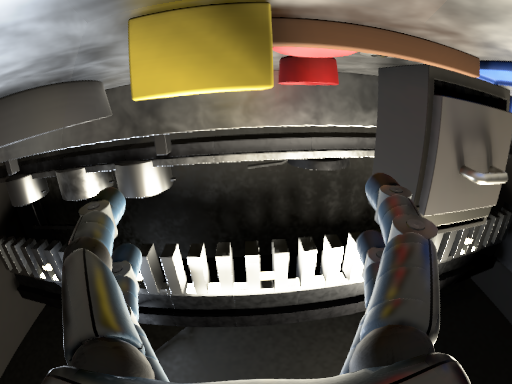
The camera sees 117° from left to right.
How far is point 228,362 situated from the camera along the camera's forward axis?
76.19 inches

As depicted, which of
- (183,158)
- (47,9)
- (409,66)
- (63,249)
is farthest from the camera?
(63,249)

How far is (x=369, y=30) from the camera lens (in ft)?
0.449

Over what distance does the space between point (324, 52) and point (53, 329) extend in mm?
3536

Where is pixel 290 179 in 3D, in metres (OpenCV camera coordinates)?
(0.291, -0.105, 2.096)

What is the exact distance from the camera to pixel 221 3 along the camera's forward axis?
0.346 feet

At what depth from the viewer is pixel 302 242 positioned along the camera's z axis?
1.629m

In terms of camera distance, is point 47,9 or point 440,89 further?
point 440,89

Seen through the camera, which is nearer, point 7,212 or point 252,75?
point 252,75

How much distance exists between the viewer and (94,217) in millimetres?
89

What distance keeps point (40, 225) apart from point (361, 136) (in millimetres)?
2991

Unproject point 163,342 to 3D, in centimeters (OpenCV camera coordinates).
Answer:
(-94.1, 153.2, 211.0)

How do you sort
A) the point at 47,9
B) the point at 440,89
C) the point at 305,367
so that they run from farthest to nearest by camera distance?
1. the point at 305,367
2. the point at 440,89
3. the point at 47,9

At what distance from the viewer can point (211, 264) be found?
205.8 cm

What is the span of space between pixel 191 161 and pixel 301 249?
2.942ft

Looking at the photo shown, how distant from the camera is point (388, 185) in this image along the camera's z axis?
11.0 centimetres

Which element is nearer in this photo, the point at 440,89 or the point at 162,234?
the point at 440,89

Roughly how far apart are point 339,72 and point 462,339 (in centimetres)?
298.4

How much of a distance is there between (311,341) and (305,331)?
5.54 inches

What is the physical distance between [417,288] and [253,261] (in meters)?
1.558

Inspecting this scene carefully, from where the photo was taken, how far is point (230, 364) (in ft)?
6.282

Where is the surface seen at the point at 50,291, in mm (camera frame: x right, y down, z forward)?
(-2076, 1005, 1785)

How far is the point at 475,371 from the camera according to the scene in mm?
1293
